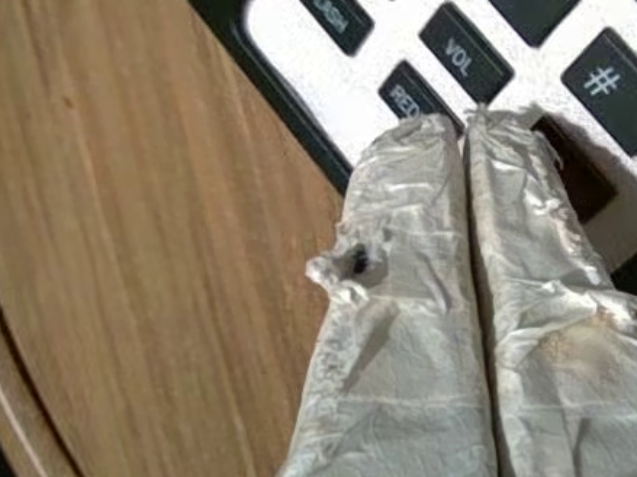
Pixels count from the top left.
How far off is the spot at pixel (109, 128) from whoever took this picture (centimeters)? A rough figure will do.
=> 25 centimeters.
Kindly provide the distance between the spot at pixel (41, 252) and the spot at pixel (608, 168). Report lengths in centimeters. A rough figure will do.
=> 20 centimeters.
Roughly how far is the spot at pixel (229, 305) from the spot at pixel (52, 315) in the actual scene (centimeters)? A rough figure will do.
=> 7 centimeters.
